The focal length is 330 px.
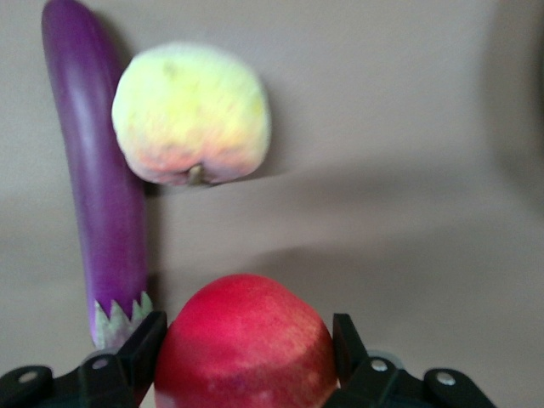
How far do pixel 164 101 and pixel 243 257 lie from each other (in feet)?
0.406

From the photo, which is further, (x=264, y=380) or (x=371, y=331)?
(x=371, y=331)

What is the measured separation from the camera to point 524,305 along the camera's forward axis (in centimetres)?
22.8

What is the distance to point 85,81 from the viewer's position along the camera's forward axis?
0.166 metres

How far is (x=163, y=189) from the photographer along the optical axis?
0.222 metres

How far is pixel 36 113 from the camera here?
215 mm

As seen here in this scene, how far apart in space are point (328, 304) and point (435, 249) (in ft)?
0.272

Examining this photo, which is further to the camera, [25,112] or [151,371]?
[25,112]

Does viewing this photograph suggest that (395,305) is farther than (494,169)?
Yes

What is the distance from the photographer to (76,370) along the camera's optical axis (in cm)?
11.4

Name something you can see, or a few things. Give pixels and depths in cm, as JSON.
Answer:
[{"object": "round red fruit", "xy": [247, 361], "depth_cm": 11.3}]

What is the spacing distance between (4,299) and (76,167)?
142 millimetres

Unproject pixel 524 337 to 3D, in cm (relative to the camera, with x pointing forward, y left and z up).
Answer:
(23.3, -17.8, -9.5)

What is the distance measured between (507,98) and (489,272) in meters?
0.115

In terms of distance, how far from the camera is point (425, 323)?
0.768 feet

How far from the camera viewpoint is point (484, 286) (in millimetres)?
227

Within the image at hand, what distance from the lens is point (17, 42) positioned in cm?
20.7

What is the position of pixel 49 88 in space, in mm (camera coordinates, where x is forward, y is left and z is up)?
(212, 146, 76)
